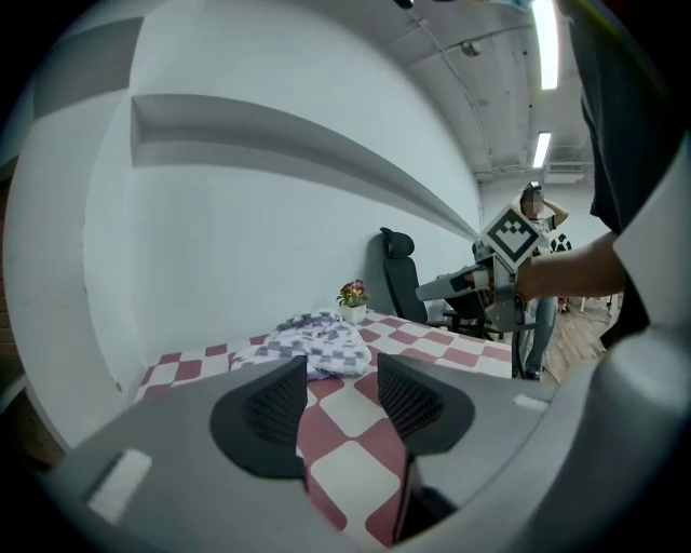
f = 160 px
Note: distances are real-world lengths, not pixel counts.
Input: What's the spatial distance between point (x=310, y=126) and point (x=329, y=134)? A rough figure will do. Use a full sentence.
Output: A string stretched from point (x=310, y=126) to point (x=329, y=134) would measure 0.08 m.
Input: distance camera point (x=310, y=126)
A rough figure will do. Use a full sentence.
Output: The camera sees point (x=310, y=126) at a depth of 0.46 m.
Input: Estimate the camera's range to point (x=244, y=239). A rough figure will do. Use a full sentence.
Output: The depth of point (x=244, y=239) is 0.48 m.
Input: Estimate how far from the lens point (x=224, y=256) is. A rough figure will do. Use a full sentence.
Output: The depth of point (x=224, y=256) is 0.45 m.
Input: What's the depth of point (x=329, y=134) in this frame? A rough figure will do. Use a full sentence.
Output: In camera coordinates, point (x=329, y=134) has a depth of 0.51 m.
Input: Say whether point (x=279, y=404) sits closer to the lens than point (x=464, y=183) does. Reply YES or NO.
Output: YES
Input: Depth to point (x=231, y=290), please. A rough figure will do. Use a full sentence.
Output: Looking through the camera, point (x=231, y=290) is about 0.47 m away.
